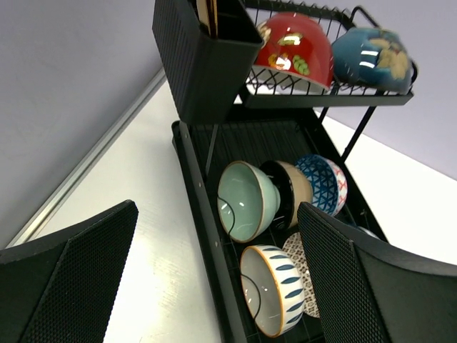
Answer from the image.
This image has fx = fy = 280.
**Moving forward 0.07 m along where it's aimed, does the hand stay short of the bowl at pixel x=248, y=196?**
Yes.

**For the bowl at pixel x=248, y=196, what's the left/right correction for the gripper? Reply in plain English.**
It comes to 0.036 m right.

